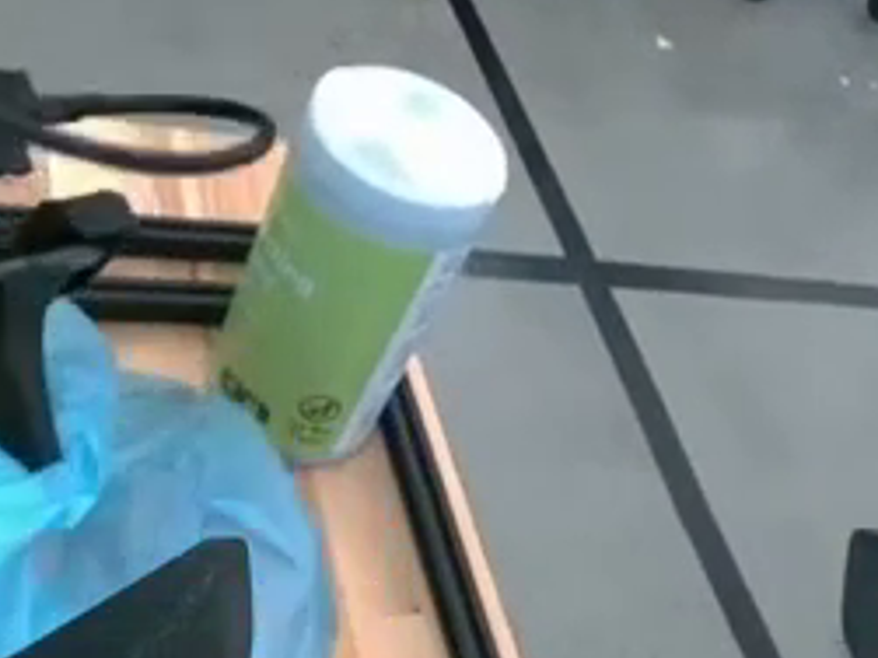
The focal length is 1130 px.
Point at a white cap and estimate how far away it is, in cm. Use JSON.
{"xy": [407, 138], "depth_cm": 55.2}
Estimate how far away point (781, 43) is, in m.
3.184
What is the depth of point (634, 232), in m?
2.341
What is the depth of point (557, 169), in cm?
238.1
